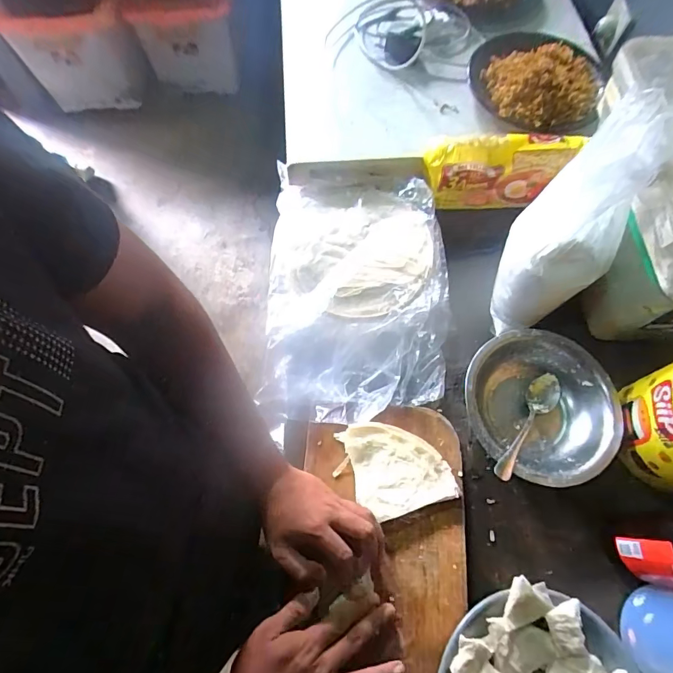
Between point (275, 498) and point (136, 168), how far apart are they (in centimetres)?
199.5

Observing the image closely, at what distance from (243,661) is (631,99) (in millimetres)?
610

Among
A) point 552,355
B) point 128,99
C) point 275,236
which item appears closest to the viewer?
point 552,355

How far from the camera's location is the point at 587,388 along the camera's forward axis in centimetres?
54.3

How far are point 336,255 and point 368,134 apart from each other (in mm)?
562

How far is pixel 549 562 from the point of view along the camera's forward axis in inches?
19.28

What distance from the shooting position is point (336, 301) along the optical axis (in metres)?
0.59

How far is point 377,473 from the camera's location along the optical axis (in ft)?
1.64

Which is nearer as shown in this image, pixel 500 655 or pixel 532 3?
pixel 500 655

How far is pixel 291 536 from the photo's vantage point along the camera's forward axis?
0.43 m

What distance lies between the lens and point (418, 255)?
1.982 ft

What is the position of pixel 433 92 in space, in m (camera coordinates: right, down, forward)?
(0.162, -0.408, 0.702)

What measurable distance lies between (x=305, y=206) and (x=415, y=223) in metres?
0.17

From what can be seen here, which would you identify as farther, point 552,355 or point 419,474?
point 552,355

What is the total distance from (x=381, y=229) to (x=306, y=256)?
11.8 centimetres

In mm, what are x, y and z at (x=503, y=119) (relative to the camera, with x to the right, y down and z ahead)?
(253, -328, 635)

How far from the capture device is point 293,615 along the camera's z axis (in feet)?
1.38

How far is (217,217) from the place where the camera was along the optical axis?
1768 mm

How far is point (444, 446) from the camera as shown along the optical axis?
51.3cm

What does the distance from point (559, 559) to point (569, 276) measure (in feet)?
1.09

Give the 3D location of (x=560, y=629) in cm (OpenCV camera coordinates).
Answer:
(23.3, 30.4, 43.7)

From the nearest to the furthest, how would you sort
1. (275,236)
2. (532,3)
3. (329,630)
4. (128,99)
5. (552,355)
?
(329,630)
(552,355)
(275,236)
(532,3)
(128,99)

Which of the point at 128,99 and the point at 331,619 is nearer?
the point at 331,619
